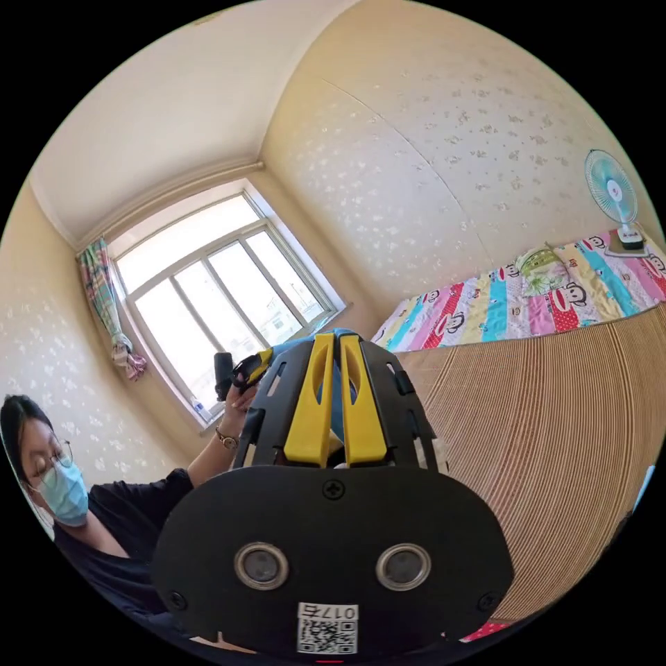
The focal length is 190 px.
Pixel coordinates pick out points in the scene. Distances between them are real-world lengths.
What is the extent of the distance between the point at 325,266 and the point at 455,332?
146.4 centimetres

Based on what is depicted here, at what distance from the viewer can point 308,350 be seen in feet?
0.336

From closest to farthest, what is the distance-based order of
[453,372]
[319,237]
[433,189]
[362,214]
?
1. [453,372]
2. [433,189]
3. [362,214]
4. [319,237]

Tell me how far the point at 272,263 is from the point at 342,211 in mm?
897

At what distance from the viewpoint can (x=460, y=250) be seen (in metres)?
1.026

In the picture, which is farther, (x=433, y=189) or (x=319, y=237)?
(x=319, y=237)

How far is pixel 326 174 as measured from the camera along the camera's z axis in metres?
1.301

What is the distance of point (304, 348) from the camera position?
104 millimetres

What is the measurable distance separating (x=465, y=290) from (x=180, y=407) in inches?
86.61

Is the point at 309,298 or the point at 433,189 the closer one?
the point at 433,189

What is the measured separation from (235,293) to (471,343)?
184.7 cm

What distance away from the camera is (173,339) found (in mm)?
1329

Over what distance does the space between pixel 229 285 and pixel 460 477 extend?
203.9 cm

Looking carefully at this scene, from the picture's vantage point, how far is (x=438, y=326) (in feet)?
3.134

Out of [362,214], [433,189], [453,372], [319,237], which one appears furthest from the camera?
[319,237]

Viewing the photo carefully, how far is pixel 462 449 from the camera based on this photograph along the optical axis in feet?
1.244

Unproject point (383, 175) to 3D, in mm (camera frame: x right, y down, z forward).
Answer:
(343, -1125, 1015)

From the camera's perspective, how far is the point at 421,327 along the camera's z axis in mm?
1077

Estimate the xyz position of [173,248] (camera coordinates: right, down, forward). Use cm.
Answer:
(-159.6, -91.3, 141.2)

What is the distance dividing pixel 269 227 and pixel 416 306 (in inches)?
69.32

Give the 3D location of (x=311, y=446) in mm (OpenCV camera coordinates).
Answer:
(-7, 36, 61)

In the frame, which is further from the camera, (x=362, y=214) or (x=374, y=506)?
(x=362, y=214)

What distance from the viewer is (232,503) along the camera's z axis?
0.038 meters
